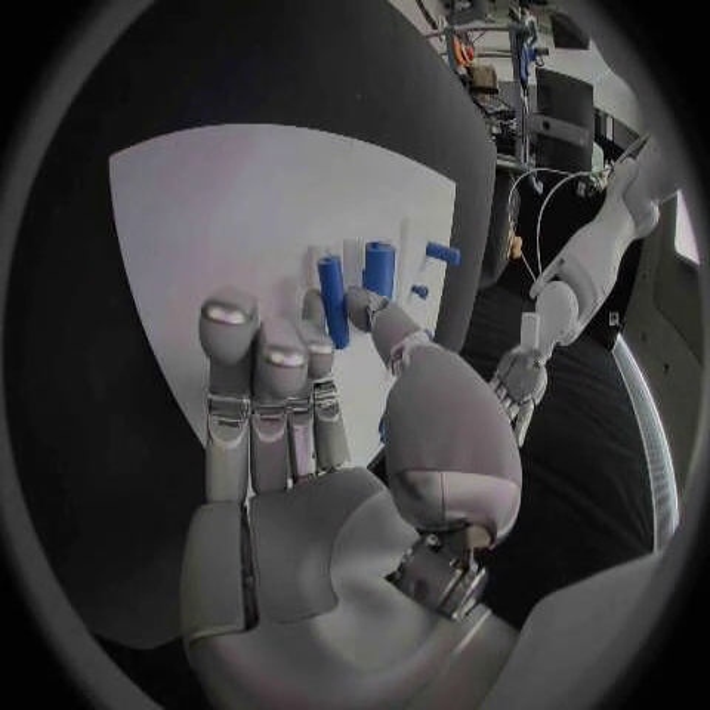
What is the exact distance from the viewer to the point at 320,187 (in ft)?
0.39

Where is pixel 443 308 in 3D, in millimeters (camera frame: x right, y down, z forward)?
(193, -75, 380)

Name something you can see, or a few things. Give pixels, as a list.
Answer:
- peg (330, 295)

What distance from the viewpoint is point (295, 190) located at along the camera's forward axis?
0.11 meters

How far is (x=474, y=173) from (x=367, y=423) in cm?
44.6

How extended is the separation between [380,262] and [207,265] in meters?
0.12

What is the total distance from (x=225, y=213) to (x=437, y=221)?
10.17 inches

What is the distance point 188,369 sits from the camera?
10.2 centimetres

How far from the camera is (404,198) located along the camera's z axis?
0.18 meters

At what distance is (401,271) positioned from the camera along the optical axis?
0.701 ft

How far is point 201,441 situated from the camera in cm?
12.3

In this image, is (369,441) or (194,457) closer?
(194,457)

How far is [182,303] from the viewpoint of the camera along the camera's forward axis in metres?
0.09

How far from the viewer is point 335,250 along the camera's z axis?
14.7cm

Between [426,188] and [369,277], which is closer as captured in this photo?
[369,277]

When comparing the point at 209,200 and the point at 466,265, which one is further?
the point at 466,265

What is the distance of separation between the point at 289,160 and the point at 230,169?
3.7cm

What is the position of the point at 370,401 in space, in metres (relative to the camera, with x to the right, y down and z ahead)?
(0.030, 0.052, 0.270)
